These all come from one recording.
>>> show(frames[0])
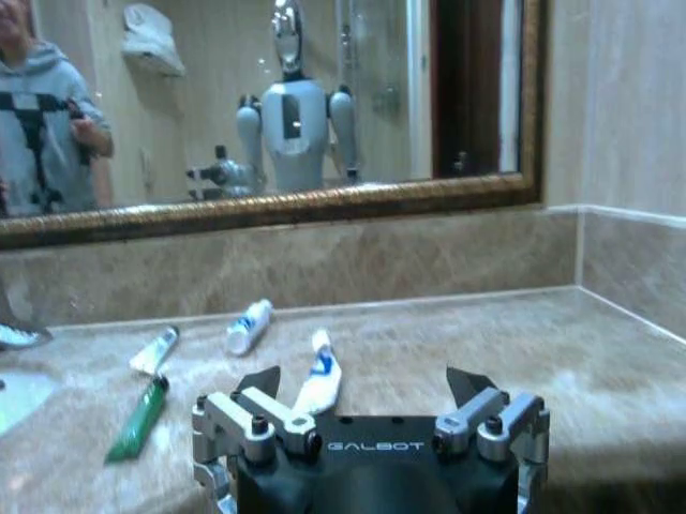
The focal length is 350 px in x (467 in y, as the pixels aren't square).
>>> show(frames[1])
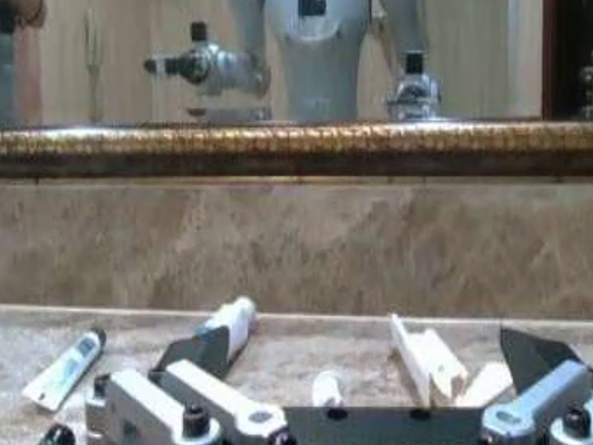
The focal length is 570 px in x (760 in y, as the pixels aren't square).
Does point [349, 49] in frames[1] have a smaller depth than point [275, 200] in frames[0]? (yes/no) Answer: No.
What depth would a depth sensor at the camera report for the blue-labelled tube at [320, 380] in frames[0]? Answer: About 433 millimeters.
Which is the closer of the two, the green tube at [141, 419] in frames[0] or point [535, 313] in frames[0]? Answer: The green tube at [141, 419] in frames[0].
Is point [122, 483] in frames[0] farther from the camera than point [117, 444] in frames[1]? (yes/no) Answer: Yes.
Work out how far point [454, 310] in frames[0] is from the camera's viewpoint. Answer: About 638 millimeters.
